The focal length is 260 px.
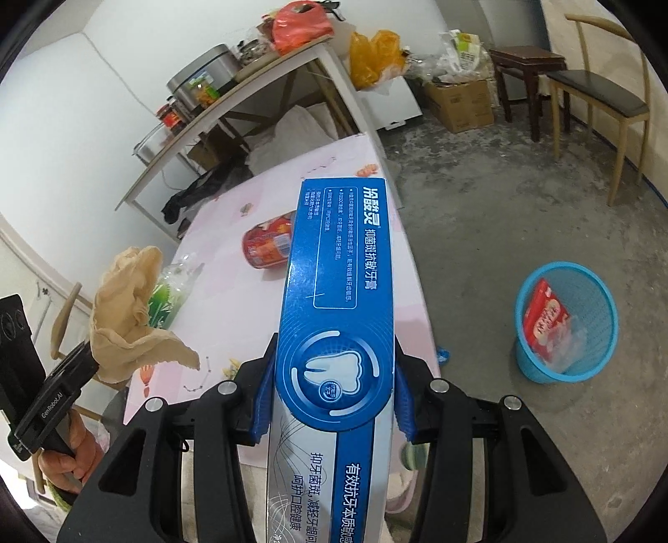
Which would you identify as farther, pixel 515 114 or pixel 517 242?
pixel 515 114

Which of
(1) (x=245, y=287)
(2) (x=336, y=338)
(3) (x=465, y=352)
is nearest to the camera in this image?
(2) (x=336, y=338)

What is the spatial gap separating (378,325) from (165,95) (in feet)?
8.467

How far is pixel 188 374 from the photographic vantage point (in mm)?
328

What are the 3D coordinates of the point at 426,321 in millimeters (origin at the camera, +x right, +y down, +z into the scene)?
(86, 41, 219)

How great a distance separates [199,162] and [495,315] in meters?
1.870

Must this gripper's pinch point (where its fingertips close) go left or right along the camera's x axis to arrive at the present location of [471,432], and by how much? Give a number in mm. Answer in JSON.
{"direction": "right", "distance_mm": 38}

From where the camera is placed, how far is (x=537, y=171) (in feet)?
2.433

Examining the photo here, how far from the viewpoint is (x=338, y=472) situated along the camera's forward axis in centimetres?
7.3

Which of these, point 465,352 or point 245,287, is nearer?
point 245,287

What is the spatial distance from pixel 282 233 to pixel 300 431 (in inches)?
9.67

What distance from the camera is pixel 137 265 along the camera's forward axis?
0.138m

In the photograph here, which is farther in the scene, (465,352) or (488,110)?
(488,110)

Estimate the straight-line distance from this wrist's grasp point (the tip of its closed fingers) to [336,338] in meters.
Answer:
0.038

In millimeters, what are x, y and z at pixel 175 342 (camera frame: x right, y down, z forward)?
(-95, 41, 134)

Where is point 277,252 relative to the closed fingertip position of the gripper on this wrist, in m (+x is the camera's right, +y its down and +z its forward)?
(-0.067, -0.065, 0.181)

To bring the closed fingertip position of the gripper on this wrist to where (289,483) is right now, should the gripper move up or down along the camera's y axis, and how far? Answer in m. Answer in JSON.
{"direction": "down", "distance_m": 0.041}

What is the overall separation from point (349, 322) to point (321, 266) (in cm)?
2.7

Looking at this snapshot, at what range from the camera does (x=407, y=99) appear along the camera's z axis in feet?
4.023

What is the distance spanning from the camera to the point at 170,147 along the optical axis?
71.3 centimetres

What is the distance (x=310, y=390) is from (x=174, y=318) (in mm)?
472

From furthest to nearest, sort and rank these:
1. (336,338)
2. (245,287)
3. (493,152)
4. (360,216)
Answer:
(493,152)
(245,287)
(360,216)
(336,338)

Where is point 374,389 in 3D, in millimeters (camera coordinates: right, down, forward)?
(16, 41, 85)

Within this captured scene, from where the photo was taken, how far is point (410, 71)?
1161 millimetres

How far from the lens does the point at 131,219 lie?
1365 millimetres

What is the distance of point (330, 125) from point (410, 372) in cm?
140.5

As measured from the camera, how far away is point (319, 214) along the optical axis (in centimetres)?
12.0
